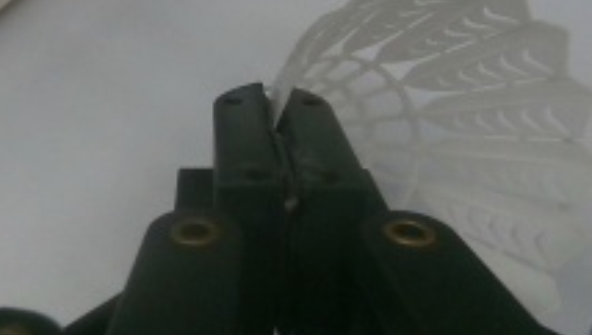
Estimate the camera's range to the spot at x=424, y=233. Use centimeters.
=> I'd say 7.7 cm.
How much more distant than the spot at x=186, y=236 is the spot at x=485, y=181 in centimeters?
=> Around 7.6 cm deeper.
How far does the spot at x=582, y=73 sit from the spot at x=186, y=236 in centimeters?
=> roughly 19.1 cm
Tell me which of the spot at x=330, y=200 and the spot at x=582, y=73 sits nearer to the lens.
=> It looks like the spot at x=330, y=200 is nearer.
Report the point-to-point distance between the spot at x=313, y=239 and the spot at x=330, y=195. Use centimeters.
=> I'd say 0.6 cm.
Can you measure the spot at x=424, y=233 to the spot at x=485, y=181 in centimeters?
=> Estimated: 7.9 cm.
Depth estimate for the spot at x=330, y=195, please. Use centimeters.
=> The camera is 8.0 cm from the spot at x=330, y=195.
